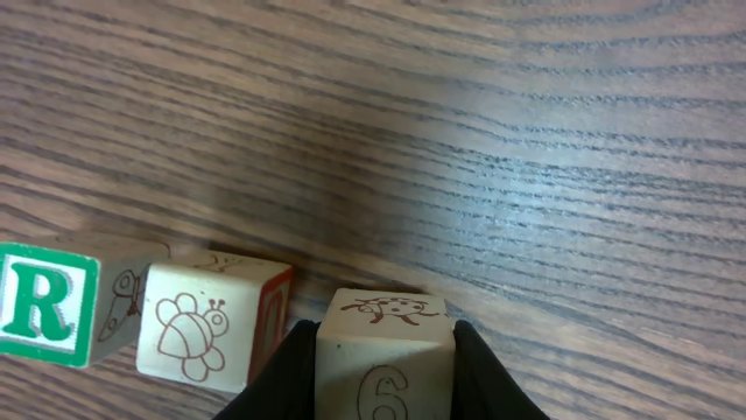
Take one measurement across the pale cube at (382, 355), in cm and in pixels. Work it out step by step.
Actual size ≈ 3.0 cm
Edge pixels: (315, 353), (453, 358)
Size in the image = √((453 - 315)² + (358 - 353)²) = 138 px
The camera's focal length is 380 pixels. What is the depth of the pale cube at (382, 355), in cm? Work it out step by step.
Distance = focal length × actual size / size in the image = 380 × 3.0 / 138 = 8.3 cm
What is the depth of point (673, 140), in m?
0.11
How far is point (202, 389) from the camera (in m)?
0.13
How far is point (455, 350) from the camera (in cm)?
8.3
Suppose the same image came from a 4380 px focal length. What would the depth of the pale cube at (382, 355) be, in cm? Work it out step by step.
Distance = focal length × actual size / size in the image = 4380 × 3.0 / 138 = 95.2 cm
